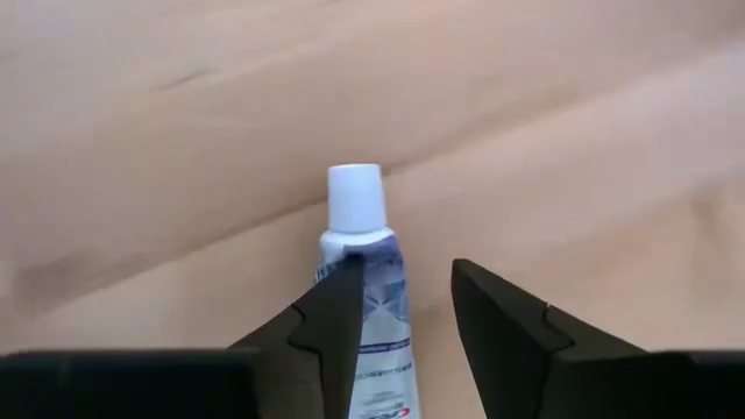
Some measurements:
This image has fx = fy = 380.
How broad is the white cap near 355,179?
1.7 cm
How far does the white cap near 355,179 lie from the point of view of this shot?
11.2 cm
